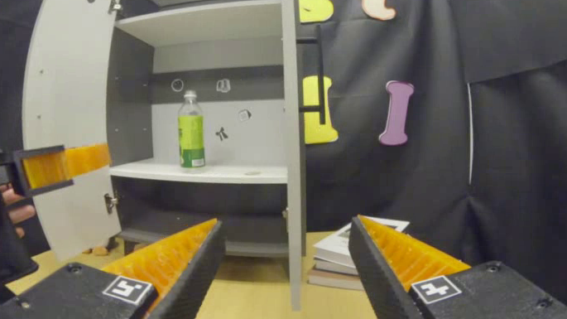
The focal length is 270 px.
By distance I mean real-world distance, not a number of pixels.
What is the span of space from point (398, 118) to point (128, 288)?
1.096m

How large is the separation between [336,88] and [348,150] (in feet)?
0.934

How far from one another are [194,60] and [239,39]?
0.170 meters

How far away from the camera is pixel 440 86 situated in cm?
96.4

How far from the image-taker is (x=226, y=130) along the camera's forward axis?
81.5 centimetres

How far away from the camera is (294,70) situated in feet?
0.960

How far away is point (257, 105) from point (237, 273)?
1.914ft

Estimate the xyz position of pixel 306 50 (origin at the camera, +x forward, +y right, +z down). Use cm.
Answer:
(98.0, 9.6, -49.7)

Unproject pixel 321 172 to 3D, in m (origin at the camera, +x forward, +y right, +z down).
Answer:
(1.048, 0.151, 0.062)

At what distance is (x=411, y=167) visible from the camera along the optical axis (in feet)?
3.410

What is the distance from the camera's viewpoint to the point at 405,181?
1053 mm

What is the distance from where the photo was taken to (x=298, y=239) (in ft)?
1.118

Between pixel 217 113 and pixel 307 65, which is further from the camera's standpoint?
pixel 307 65

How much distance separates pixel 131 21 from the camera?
52.9 centimetres

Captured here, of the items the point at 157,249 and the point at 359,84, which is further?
the point at 359,84

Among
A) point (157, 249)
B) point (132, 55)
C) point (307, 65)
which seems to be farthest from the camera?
point (307, 65)

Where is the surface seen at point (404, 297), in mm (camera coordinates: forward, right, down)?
(76, 42, 58)

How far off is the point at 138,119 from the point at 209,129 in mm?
233

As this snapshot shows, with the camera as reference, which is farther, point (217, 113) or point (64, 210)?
point (217, 113)

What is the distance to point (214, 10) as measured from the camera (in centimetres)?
53.0

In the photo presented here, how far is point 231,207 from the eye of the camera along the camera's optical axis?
0.910m

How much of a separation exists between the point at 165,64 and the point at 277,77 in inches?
15.47

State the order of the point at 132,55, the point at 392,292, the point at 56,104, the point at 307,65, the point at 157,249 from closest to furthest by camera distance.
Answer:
the point at 392,292
the point at 157,249
the point at 56,104
the point at 132,55
the point at 307,65
